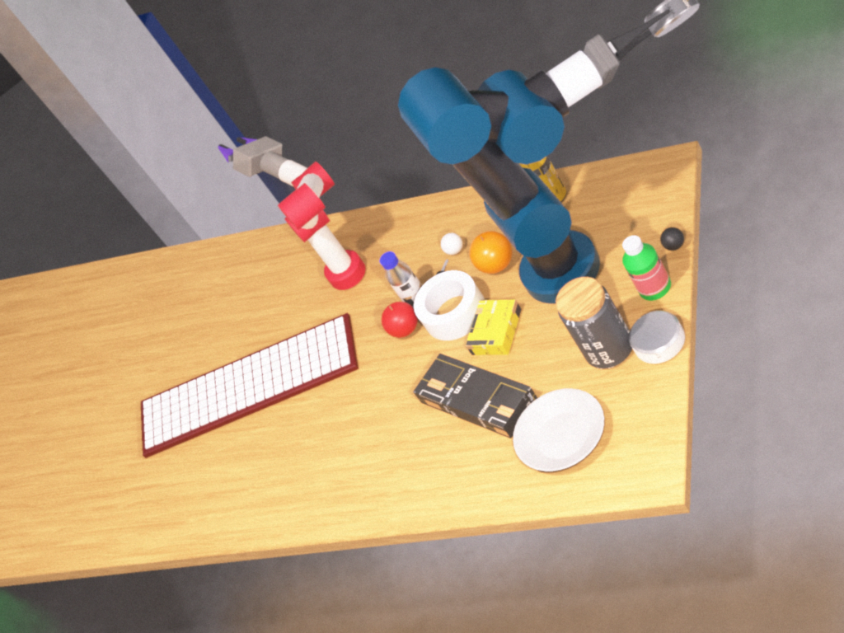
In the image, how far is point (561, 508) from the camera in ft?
8.364

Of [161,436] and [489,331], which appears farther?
[161,436]

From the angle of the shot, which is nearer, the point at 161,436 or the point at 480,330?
the point at 480,330

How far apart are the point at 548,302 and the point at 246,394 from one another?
0.577m

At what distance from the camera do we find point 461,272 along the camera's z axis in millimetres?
2871

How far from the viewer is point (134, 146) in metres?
3.614

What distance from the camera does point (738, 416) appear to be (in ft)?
11.163

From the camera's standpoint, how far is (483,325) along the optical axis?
2801 mm

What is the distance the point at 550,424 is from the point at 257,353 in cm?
63.1

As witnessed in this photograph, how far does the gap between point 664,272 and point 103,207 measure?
2436 millimetres

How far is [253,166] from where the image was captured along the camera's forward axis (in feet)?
10.309

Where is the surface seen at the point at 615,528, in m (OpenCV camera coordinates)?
(0.394, 0.433, 3.368)

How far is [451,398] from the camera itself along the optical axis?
2726 mm

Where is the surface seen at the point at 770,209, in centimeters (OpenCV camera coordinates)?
(77.9, -23.9, 369.0)

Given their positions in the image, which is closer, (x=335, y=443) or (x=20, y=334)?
(x=335, y=443)

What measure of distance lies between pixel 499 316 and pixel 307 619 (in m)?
1.073

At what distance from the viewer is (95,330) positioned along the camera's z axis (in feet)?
10.730
